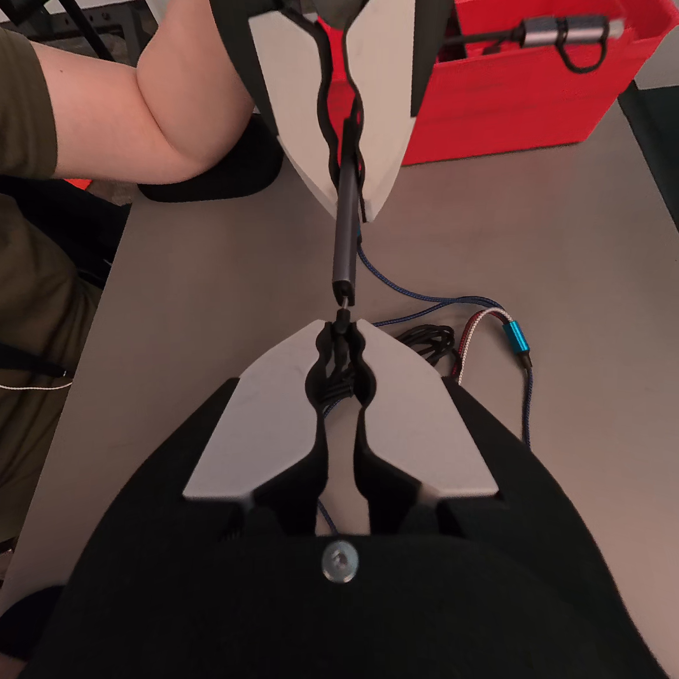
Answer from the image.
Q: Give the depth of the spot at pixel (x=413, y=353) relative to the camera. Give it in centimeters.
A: 10.6
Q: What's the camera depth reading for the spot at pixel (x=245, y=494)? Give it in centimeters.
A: 6.4
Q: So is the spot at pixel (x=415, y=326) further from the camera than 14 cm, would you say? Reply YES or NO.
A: YES
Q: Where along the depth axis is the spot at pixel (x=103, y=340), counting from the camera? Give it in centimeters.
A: 33.0
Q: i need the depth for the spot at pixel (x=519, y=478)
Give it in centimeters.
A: 6.6
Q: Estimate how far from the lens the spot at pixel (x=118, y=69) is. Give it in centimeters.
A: 30.3
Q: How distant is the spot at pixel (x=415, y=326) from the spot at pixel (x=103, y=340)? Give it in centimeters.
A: 31.8
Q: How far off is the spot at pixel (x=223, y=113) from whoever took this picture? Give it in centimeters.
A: 31.0
